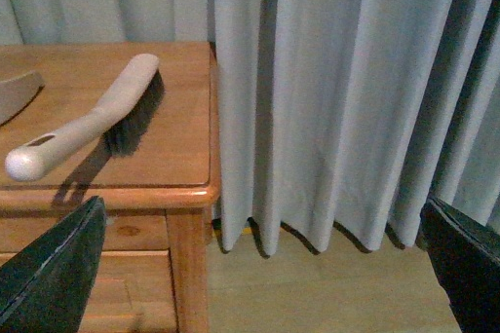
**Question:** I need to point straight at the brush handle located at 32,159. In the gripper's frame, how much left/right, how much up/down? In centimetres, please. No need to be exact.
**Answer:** 14 to the left; 8 down

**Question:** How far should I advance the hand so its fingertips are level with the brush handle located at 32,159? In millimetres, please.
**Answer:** 130

